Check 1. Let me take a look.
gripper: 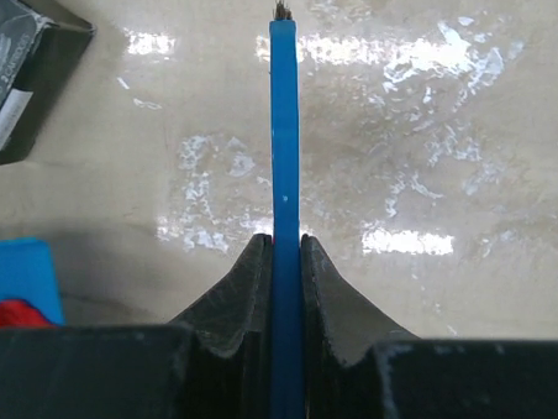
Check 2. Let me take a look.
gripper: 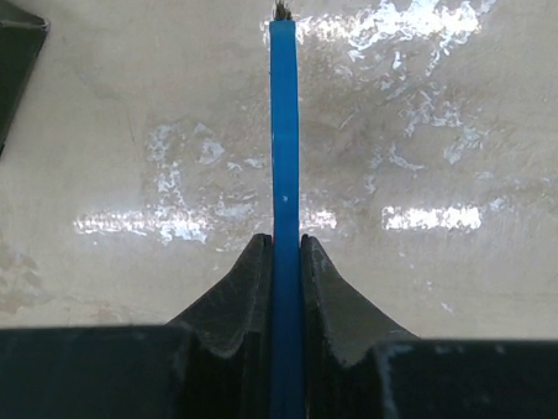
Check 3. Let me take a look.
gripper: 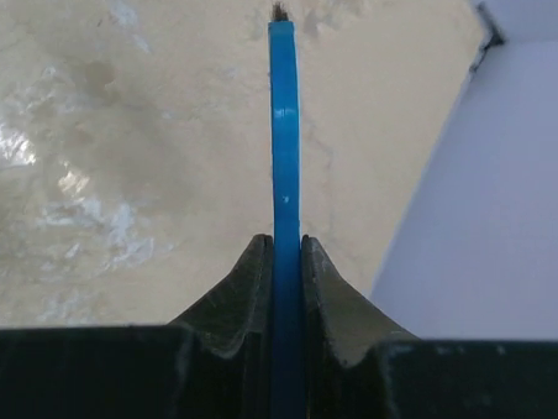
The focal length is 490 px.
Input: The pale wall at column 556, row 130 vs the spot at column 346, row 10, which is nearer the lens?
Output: the spot at column 346, row 10
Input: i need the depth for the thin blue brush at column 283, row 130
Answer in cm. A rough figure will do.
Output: 14 cm
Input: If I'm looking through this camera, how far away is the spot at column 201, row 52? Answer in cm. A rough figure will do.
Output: 30 cm
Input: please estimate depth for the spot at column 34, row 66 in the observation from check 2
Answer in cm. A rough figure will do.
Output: 29 cm
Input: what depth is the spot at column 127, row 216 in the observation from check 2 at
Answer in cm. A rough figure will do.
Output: 31 cm
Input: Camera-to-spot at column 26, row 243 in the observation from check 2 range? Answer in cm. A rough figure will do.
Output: 33 cm
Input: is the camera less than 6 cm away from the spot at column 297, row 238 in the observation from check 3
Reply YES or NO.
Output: NO
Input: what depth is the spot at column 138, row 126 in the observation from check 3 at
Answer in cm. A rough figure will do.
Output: 28 cm
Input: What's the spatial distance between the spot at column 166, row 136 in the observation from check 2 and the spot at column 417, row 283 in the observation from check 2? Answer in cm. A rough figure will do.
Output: 17 cm
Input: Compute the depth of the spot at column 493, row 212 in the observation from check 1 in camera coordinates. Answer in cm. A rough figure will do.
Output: 29 cm
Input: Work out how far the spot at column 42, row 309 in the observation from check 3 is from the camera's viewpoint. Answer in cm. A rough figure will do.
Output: 26 cm
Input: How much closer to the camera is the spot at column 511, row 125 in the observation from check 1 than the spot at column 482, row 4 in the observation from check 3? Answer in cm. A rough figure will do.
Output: 21 cm
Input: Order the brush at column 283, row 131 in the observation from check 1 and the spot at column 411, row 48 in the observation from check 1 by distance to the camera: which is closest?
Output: the brush at column 283, row 131 in the observation from check 1
